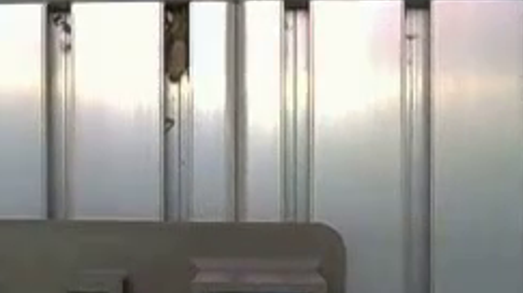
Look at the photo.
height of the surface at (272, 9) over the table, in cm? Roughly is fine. 0 centimetres.
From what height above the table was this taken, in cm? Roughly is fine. 29 centimetres.
